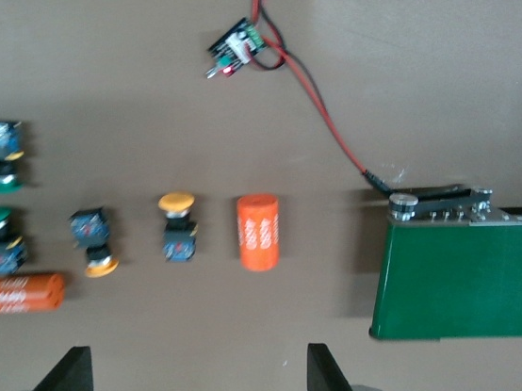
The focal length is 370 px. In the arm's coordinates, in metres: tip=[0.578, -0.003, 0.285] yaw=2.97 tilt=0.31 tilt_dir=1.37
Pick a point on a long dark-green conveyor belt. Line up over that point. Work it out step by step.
Long dark-green conveyor belt: pixel (448, 276)
Where the gripper would land: (218, 171)
Error right in the image ~ 0.257 m
Error up in the image ~ -0.104 m
Image right, in the arm's axes = (cos(yaw), sin(yaw)) = (cos(2.97), sin(2.97)) = (-0.985, 0.171)
Image up, in the arm's axes = (-sin(yaw), cos(yaw)) = (-0.171, -0.985)
Move = error right * image right + error up * image up = 0.257 * (-0.985, 0.171) + (-0.104) * (-0.171, -0.985) = (-0.235, 0.146) m
Target = tip + move = (0.578, -0.003) + (-0.235, 0.146) = (0.343, 0.143) m
Length of the move = sqrt((-0.235)**2 + 0.146**2) = 0.277 m
Lined up before the move (within 0.02 m)? 0.277 >= 0.02, so no
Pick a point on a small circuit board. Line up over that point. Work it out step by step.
Small circuit board: pixel (236, 45)
Where the gripper would land: (218, 171)
Error right in the image ~ 0.021 m
Error up in the image ~ 0.136 m
Image right, in the arm's axes = (cos(yaw), sin(yaw)) = (cos(2.97), sin(2.97)) = (-0.985, 0.171)
Image up, in the arm's axes = (-sin(yaw), cos(yaw)) = (-0.171, -0.985)
Move = error right * image right + error up * image up = 0.021 * (-0.985, 0.171) + 0.136 * (-0.171, -0.985) = (-0.044, -0.130) m
Target = tip + move = (0.578, -0.003) + (-0.044, -0.130) = (0.534, -0.133) m
Length of the move = sqrt((-0.044)**2 + (-0.130)**2) = 0.137 m
Lined up before the move (within 0.02 m)? 0.137 >= 0.02, so no
